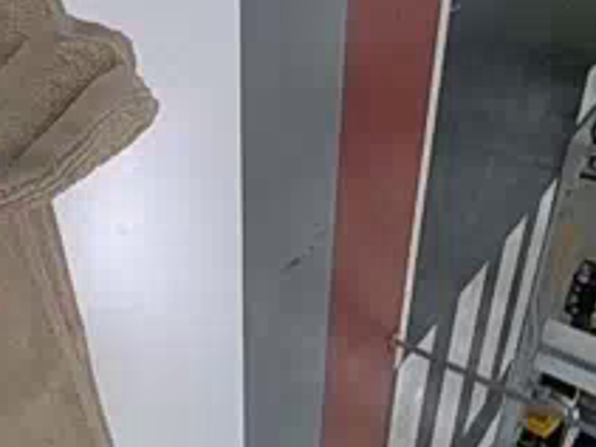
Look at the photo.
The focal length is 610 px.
Q: Which is closer: the brown towel at (26, 400), point (190, 343)?
A: Pretty sure it's the brown towel at (26, 400).
Q: Which one is deeper in the image, point (153, 236) or point (272, 434)?
A: It would be point (272, 434).
Q: Does point (156, 315) lie beyond 0.2 m of the camera? Yes or no?
A: Yes
Q: Which has the larger distance to the camera, point (439, 91) or point (532, 270)?
A: The farther one is point (532, 270).
Q: What distance is point (552, 295) from the camera at?
A: It's about 7.73 m away.
Q: Please give distance of point (532, 270) from the brown towel at (26, 400).
A: Around 6.56 m.
